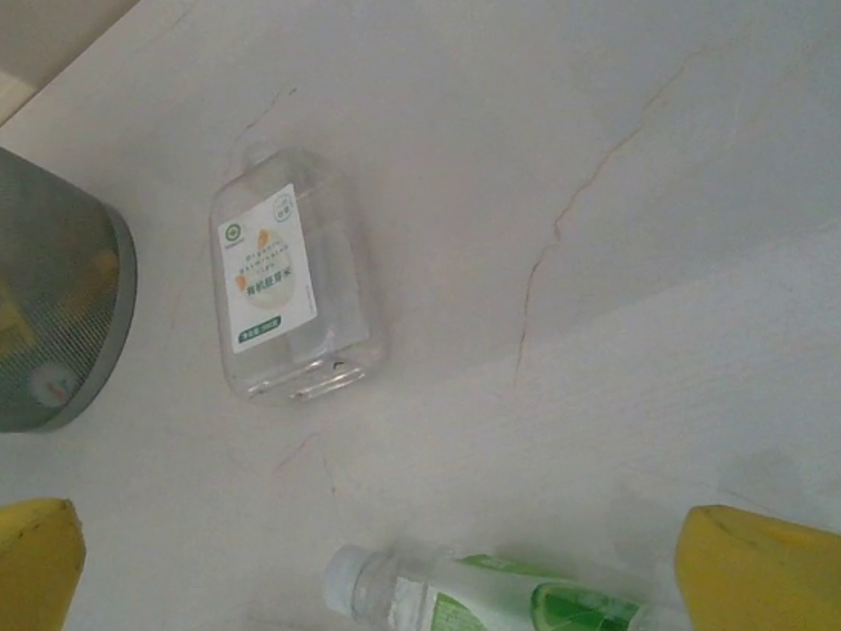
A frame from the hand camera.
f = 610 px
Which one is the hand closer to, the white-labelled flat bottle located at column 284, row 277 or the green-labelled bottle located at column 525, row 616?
The green-labelled bottle is nearest.
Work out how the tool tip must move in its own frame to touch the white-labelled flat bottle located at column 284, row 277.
It's 5.1 cm to the left, 6.0 cm down and 24.0 cm forward in the gripper's frame.
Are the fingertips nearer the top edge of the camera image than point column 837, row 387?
No.
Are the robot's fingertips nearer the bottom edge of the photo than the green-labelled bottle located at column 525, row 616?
No.
